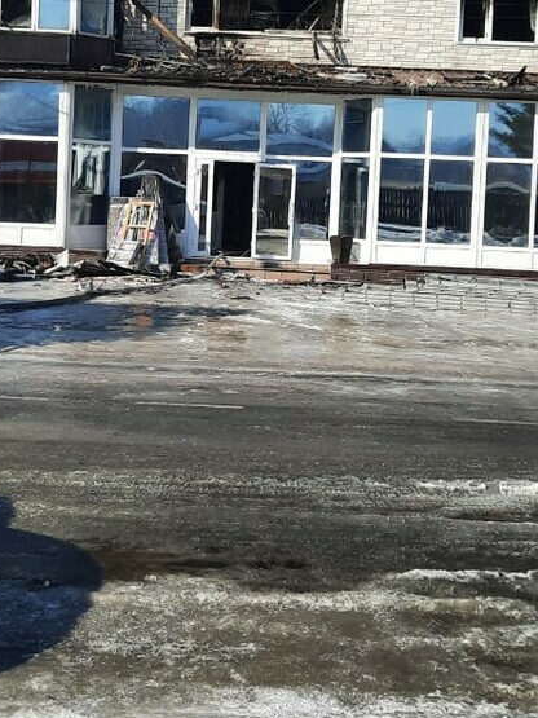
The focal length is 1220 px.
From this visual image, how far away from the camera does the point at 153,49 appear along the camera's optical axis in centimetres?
2529

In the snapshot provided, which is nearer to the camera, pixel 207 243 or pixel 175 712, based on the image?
pixel 175 712

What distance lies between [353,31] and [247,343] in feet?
39.0

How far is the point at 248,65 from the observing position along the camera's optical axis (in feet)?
81.2

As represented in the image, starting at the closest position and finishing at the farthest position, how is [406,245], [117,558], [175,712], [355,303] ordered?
1. [175,712]
2. [117,558]
3. [355,303]
4. [406,245]

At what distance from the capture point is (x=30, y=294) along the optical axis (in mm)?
19679

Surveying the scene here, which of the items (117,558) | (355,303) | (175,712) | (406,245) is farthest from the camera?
(406,245)

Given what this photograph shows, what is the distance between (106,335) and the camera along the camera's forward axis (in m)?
15.6

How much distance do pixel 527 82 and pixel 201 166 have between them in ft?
22.1

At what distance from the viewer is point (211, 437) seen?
944 cm

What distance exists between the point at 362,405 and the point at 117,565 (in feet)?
17.2

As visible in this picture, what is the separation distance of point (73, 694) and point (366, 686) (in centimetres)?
113

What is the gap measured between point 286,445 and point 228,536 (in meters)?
2.50

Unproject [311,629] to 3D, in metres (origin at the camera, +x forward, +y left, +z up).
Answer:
(5.52, -0.18, -1.17)

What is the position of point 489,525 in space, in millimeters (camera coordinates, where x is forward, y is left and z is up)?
(7228, -1273, -951)

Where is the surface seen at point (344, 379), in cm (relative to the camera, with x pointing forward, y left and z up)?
(1278, -78, -20)

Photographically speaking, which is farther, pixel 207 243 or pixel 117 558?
pixel 207 243

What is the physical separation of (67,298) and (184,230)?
20.1 ft

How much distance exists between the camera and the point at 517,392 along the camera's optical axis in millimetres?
12351

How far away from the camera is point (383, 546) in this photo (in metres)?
6.75

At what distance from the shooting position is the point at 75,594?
5.83m

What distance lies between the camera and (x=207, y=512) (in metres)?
7.28
